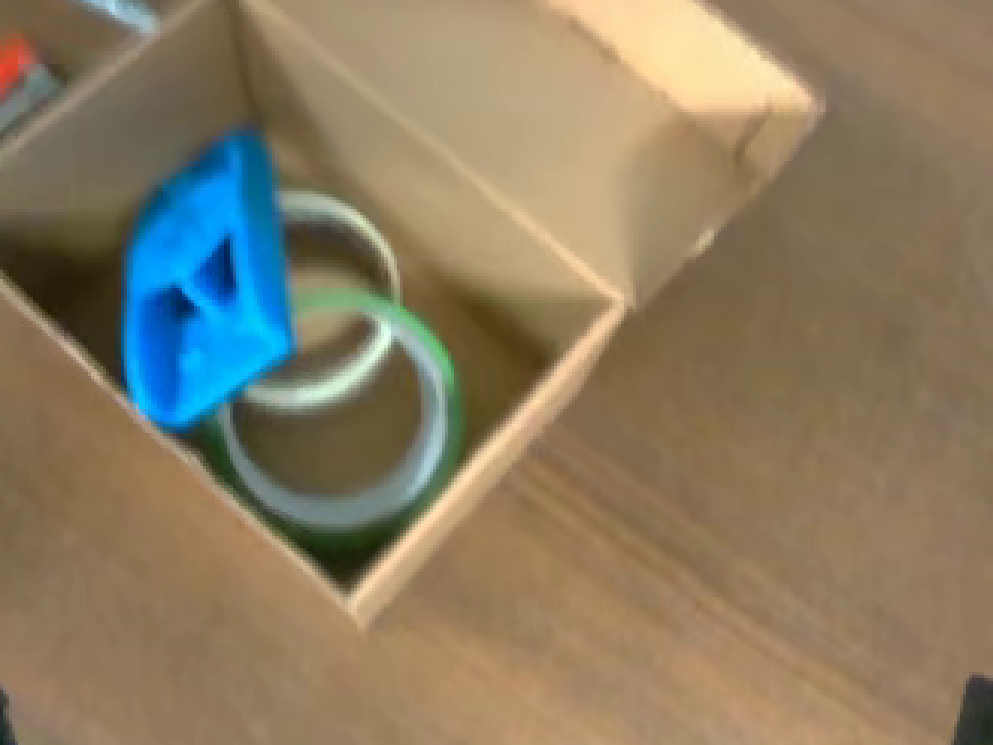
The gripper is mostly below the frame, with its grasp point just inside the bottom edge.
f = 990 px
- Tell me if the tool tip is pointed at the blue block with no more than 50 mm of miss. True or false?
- false
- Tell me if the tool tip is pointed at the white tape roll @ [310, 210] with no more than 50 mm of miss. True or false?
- false
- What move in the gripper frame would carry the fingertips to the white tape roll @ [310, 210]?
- 81 mm to the left; 44 mm down; 338 mm forward
